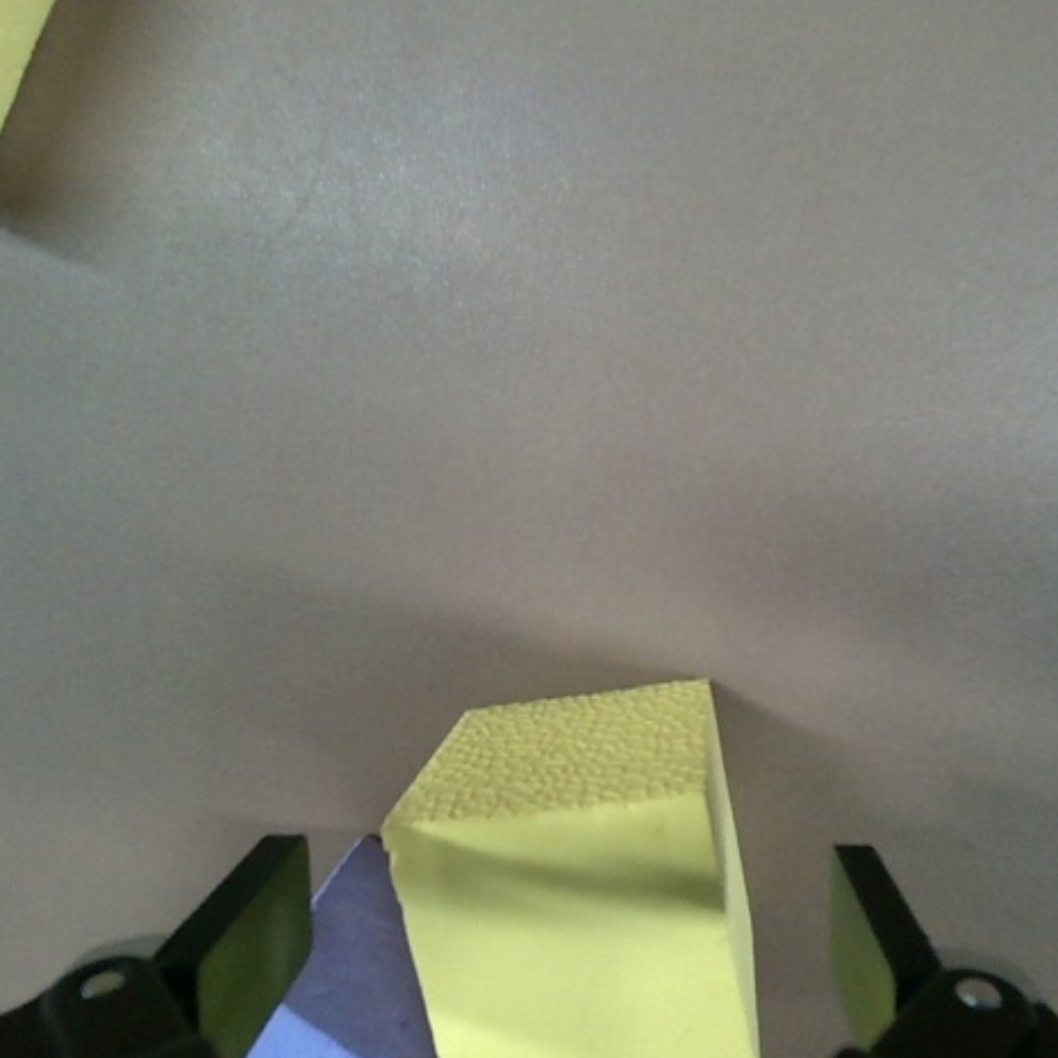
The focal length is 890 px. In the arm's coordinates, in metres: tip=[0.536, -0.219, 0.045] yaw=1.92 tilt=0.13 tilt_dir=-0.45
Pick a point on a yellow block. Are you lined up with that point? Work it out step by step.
Yellow block: pixel (572, 913)
Spot straight below the gripper: (570, 889)
Error right in the image ≈ 0.002 m
Error up in the image ≈ 0.002 m
Image right, in the arm's axes = (cos(yaw), sin(yaw)) = (cos(1.92), sin(1.92)) = (-0.342, 0.940)
Image up, in the arm's axes = (-sin(yaw), cos(yaw)) = (-0.940, -0.342)
Move = error right × image right + error up × image up = 0.002 × (-0.342, 0.940) + 0.002 × (-0.940, -0.342) = (-0.003, 0.001) m
Target = tip + move = (0.536, -0.219) + (-0.003, 0.001) = (0.533, -0.218) m
Distance to move = √((-0.003)² + 0.001²) = 0.003 m
Lined up (within 0.02 m)? 0.003 < 0.02, so yes
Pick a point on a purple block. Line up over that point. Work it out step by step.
Purple block: pixel (349, 1002)
Spot straight below the gripper: (570, 889)
Error right in the image ≈ -0.047 m
Error up in the image ≈ -0.029 m
Image right, in the arm's axes = (cos(yaw), sin(yaw)) = (cos(1.92), sin(1.92)) = (-0.342, 0.940)
Image up, in the arm's axes = (-sin(yaw), cos(yaw)) = (-0.940, -0.342)
Move = error right × image right + error up × image up = -0.047 × (-0.342, 0.940) + (-0.029) × (-0.940, -0.342) = (0.043, -0.034) m
Target = tip + move = (0.536, -0.219) + (0.043, -0.034) = (0.579, -0.253) m
Distance to move = √(0.043² + (-0.034)²) = 0.055 m
Lined up to begin with (within 0.02 m)? 0.055 ≥ 0.02, so no
